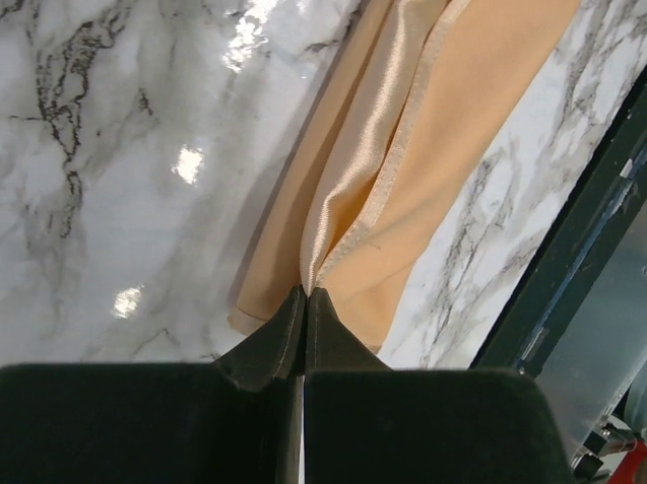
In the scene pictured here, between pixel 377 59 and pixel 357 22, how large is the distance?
0.82 inches

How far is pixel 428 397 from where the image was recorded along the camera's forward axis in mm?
32

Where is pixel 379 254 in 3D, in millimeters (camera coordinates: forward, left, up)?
(164, -23, -5)

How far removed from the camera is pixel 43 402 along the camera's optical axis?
3.2 centimetres

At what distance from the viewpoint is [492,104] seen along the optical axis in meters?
0.17

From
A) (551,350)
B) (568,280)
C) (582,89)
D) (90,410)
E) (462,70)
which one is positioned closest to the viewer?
(90,410)

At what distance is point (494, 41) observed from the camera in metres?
0.16

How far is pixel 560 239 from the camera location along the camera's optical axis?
0.32 m

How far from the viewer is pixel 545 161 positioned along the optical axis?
26.1 cm

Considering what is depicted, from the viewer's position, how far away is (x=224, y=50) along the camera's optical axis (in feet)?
0.42

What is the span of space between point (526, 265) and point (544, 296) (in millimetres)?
63

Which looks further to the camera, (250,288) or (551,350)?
(551,350)

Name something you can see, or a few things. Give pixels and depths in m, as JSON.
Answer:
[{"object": "napkin", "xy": [446, 130], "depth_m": 0.160}]

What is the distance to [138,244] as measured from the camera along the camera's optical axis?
0.14 m

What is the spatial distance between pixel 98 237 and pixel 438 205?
13.2 cm

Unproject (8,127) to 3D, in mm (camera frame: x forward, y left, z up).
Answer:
(106, 84, 31)

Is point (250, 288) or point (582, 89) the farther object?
point (582, 89)

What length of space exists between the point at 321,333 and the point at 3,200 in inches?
3.81
